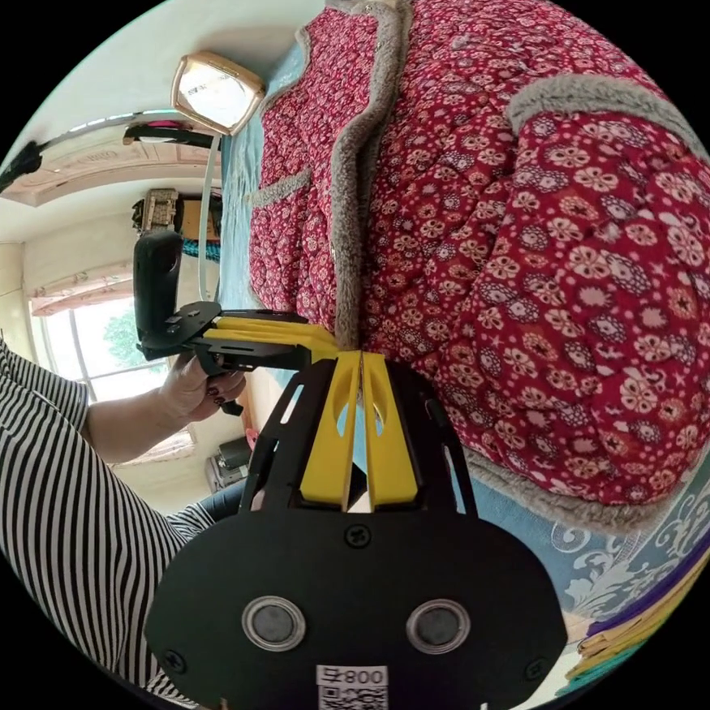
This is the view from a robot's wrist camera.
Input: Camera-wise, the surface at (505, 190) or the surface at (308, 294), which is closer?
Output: The surface at (505, 190), it seems.
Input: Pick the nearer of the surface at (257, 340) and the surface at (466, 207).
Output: The surface at (466, 207), I think.
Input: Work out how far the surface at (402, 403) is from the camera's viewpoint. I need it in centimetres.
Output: The depth is 8.9 centimeters.
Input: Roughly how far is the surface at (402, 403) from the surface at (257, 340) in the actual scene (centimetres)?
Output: Close to 10.8 centimeters.
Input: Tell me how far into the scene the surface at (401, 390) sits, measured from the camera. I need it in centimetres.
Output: Its depth is about 9.5 centimeters.
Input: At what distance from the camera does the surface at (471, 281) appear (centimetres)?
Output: Estimated at 10.1 centimeters.
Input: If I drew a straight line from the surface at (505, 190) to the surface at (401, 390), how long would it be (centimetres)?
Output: Roughly 10.6 centimeters in a straight line.
